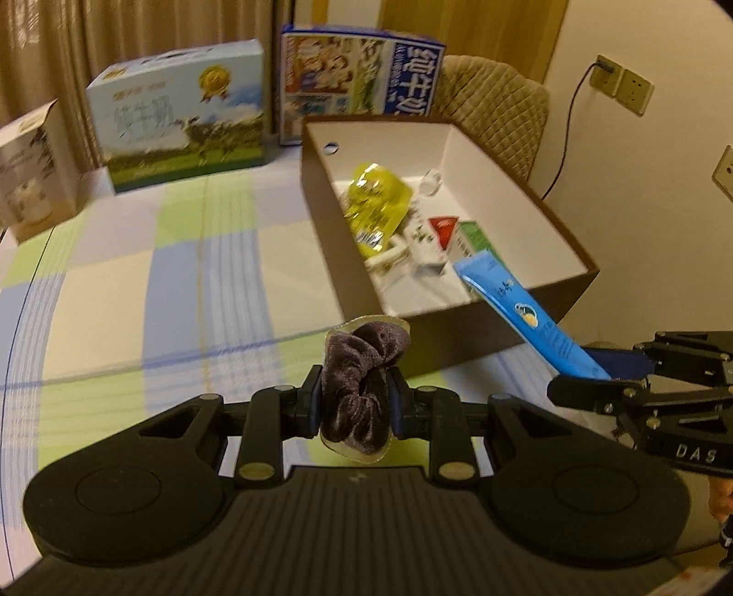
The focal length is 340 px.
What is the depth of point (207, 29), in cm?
93.0
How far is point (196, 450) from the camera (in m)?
0.064
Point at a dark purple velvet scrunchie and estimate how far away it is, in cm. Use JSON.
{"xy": [355, 402], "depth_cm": 12.6}
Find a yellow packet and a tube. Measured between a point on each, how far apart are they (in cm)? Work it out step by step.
Yellow packet: at (378, 199), depth ≈ 39.7 cm
Tube: at (482, 272), depth ≈ 20.5 cm
Gap in the image plane ≈ 11.1 cm
Depth gap = 39.7 - 20.5 = 19.2 cm
Total distance = √(gap in the image plane² + depth gap²) = √(11.1² + 19.2²) = 22.2 cm
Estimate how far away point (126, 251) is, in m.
0.385
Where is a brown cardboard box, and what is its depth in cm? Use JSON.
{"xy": [535, 245], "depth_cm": 38.2}
